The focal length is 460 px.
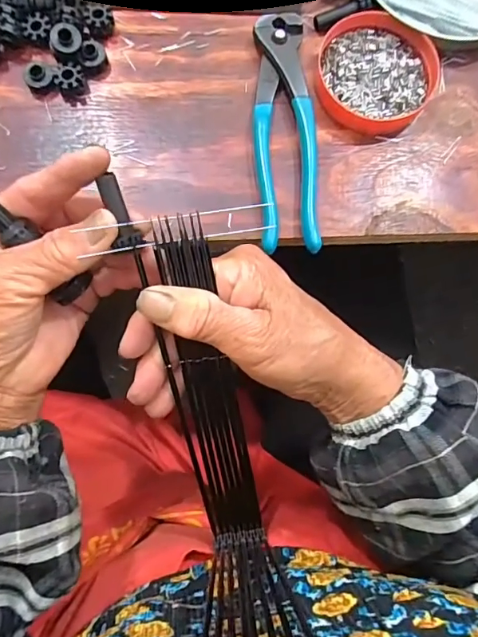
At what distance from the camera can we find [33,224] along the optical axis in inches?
9.11

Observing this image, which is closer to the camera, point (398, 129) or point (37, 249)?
point (37, 249)

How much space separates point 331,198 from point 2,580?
0.294 meters

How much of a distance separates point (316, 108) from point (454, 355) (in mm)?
920

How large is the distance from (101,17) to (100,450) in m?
0.374

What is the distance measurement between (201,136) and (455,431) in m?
0.237

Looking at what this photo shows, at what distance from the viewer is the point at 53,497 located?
0.238 metres

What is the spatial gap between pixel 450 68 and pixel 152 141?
0.218 metres

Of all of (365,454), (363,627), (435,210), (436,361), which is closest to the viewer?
(363,627)

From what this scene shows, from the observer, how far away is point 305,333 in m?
0.227

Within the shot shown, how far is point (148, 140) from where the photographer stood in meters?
0.307

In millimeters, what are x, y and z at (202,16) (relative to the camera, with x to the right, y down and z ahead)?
(-26, -212, 324)

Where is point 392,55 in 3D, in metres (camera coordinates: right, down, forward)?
(0.106, -0.183, 0.320)

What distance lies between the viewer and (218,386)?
0.268 m

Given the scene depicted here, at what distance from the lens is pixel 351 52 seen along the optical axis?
31.8 centimetres

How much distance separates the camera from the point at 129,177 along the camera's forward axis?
29.9 centimetres

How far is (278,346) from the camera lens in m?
0.222

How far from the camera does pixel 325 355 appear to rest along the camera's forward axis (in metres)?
0.231

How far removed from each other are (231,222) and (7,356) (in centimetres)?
15.2

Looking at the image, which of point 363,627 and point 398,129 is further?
point 398,129

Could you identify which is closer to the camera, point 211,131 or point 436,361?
point 211,131

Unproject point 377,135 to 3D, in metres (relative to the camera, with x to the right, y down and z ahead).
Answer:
(0.094, -0.124, 0.312)

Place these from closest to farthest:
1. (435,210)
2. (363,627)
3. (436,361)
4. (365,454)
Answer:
(363,627) < (365,454) < (435,210) < (436,361)
